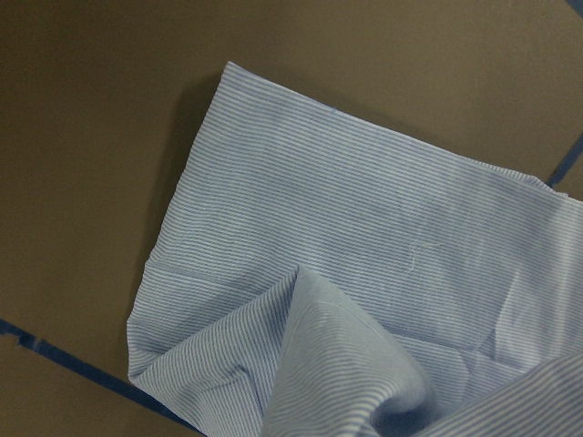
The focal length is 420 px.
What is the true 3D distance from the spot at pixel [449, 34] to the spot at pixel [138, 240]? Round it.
about 10 inches
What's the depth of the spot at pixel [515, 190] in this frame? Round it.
about 12 inches
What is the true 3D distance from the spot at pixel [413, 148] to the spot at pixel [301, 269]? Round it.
about 4 inches
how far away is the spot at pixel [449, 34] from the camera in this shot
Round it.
about 11 inches
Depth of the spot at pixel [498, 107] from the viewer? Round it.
about 12 inches
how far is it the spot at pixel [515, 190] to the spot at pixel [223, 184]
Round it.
about 8 inches
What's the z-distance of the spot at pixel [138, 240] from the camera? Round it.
about 11 inches
